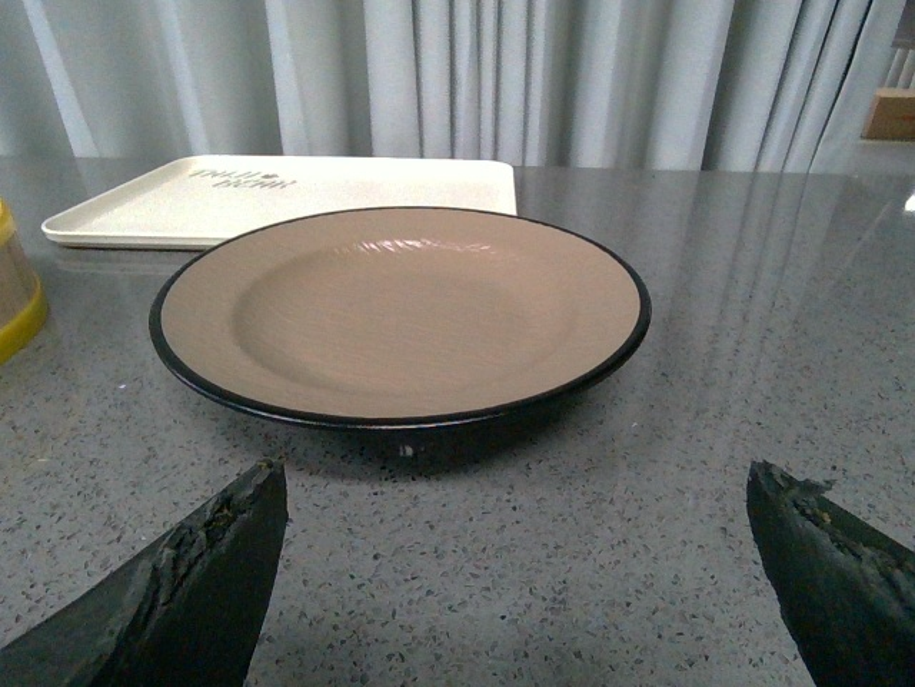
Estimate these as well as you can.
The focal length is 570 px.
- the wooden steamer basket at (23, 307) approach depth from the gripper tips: 20.9 cm
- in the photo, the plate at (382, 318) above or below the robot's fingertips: above
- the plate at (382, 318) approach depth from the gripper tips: 19.8 cm
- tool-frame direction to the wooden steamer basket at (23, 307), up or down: down
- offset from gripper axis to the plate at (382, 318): 4.9 cm to the left; 6.9 cm down
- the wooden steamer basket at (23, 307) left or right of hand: left
